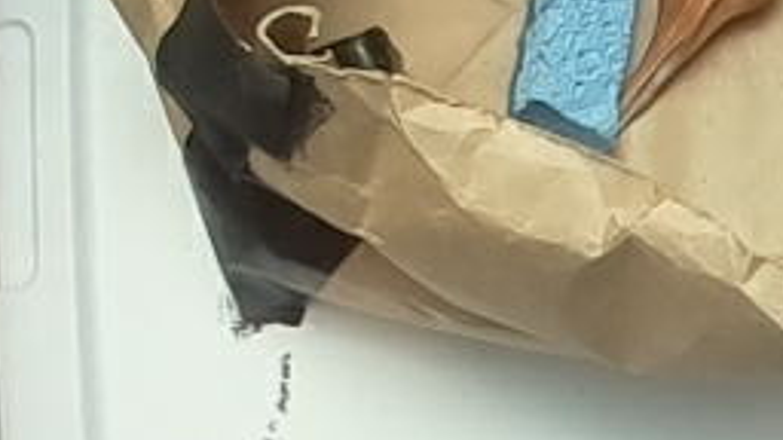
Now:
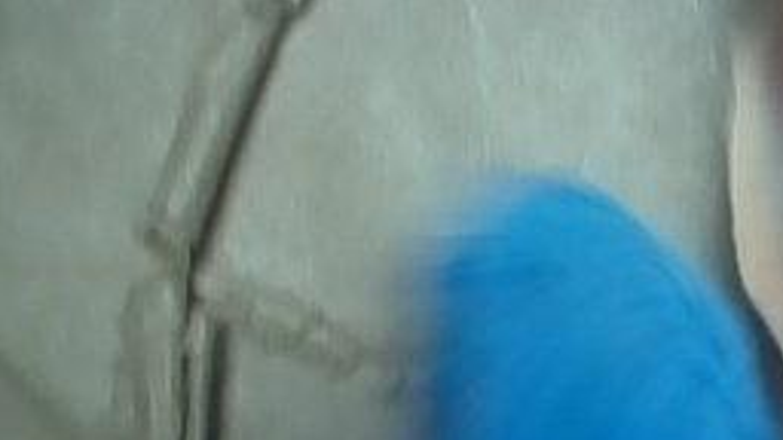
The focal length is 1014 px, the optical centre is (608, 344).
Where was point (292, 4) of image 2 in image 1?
out of view
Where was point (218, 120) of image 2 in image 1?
out of view
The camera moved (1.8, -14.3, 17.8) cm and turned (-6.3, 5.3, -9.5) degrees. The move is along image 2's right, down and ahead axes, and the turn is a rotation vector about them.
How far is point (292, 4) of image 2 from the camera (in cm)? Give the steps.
Same point in image 1: out of view, so can't triangulate
Depth ≈ 9.9 cm
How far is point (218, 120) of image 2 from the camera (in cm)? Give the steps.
Same point in image 1: out of view, so can't triangulate
Depth ≈ 10.0 cm
